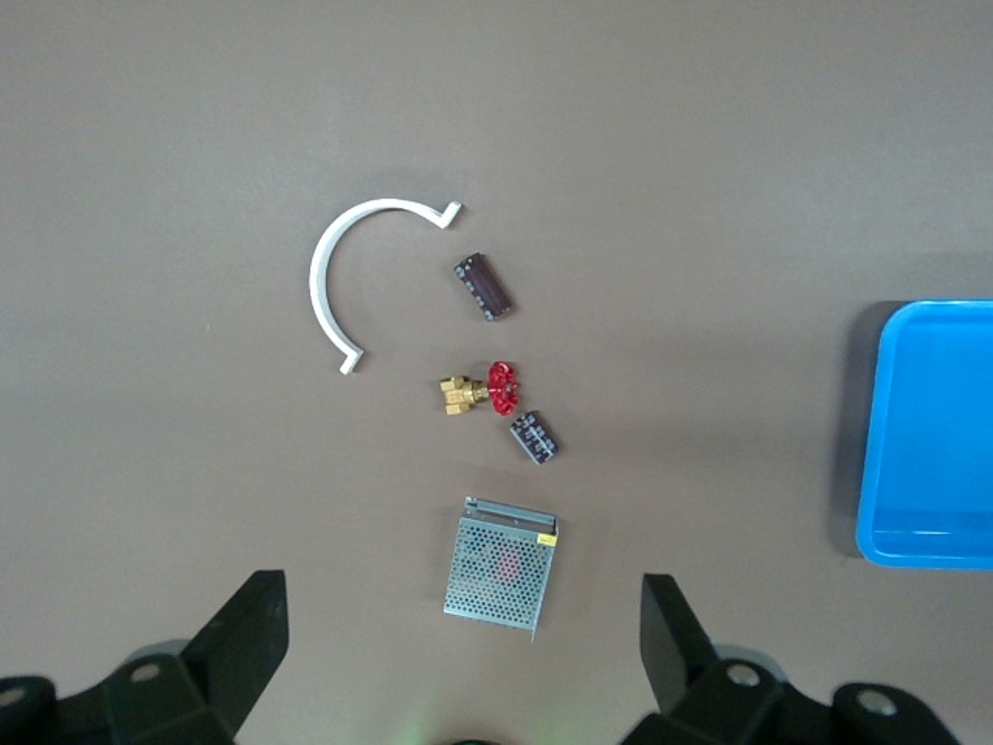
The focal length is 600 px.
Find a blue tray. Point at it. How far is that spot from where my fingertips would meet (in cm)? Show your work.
Where the fingertips would meet: pixel (463, 606), depth ≈ 16.4 cm
Blue tray: pixel (925, 511), depth ≈ 60.8 cm
Ahead = object depth − fingertip depth = 60.8 − 16.4 = 44.4 cm
Right of the fingertips ≈ 44.3 cm
Down from the fingertips ≈ 7.3 cm
Distance = √(ahead² + right² + down²) = √(44.4² + 44.3² + 7.3²) = 63.1 cm
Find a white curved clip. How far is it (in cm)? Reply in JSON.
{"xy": [442, 218], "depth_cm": 56.1}
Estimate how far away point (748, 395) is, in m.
0.599
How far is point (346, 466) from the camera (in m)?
0.640
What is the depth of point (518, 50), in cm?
54.9
